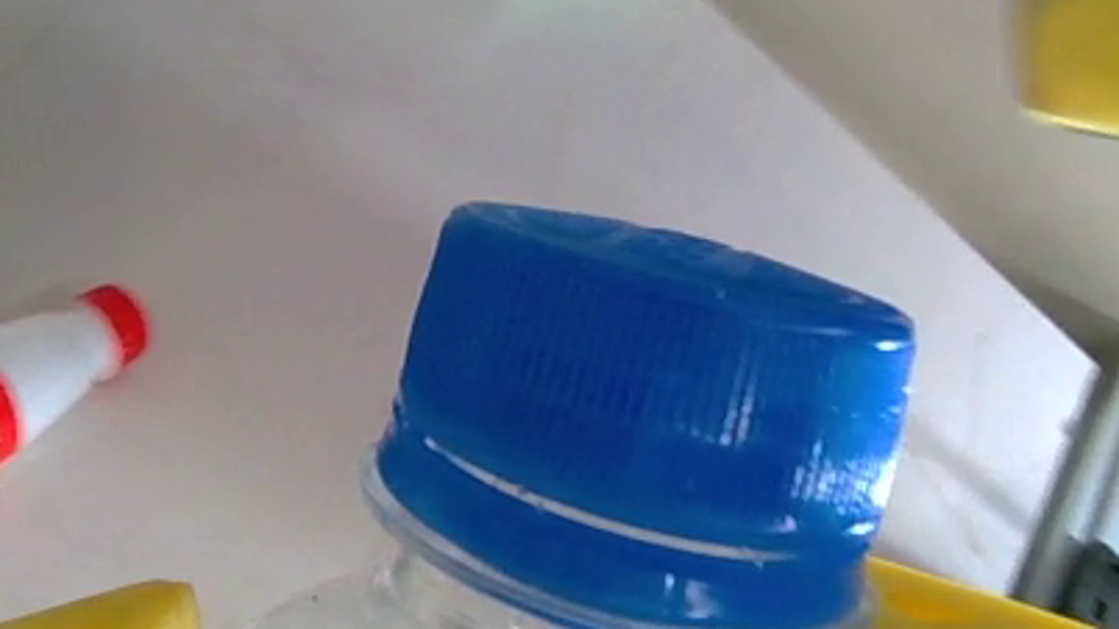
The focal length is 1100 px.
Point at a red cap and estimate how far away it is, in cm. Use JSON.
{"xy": [123, 315], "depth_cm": 38.1}
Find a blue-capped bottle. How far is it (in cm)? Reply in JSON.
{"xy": [633, 466], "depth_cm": 5.5}
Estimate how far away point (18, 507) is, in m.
0.355
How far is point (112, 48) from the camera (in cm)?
48.8
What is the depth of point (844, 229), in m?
0.645
